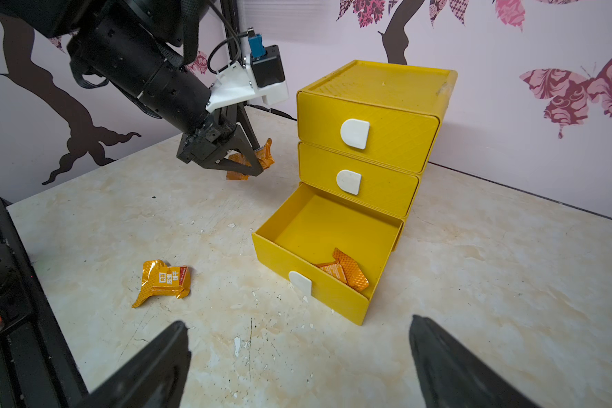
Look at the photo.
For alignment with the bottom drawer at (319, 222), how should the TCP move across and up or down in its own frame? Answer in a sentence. The gripper should go 3.2 centimeters to the right and 15.1 centimeters down.
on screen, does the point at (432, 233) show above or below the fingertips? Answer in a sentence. The point at (432, 233) appears above the fingertips in the camera image.
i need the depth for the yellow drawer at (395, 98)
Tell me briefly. 31.0 centimeters from the camera.
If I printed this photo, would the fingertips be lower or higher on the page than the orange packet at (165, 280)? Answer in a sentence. In the photo, the fingertips appear lower than the orange packet at (165, 280).
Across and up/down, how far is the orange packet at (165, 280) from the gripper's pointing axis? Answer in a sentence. To center the orange packet at (165, 280) on the tool axis, the gripper moves 20.5 centimeters to the left and 16.7 centimeters down.
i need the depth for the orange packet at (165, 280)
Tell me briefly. 34.6 centimeters from the camera.
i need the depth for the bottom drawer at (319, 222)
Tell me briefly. 45.3 centimeters from the camera.
